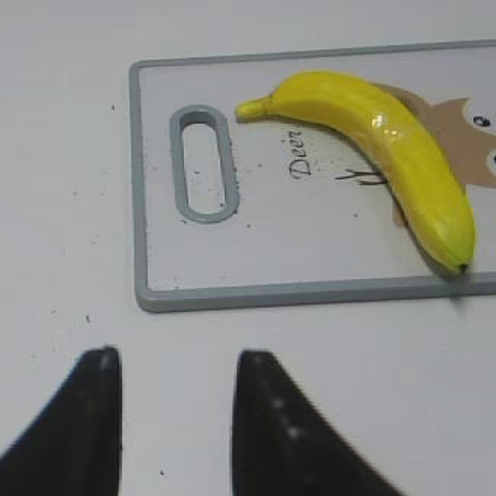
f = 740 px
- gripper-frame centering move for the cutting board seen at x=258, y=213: 5.5 cm right / 9.2 cm down
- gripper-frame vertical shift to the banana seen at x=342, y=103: 3.6 cm down
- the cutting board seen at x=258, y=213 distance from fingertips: 33.3 cm
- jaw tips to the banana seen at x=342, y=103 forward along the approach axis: 36.1 cm
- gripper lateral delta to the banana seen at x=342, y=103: 11.1 cm right
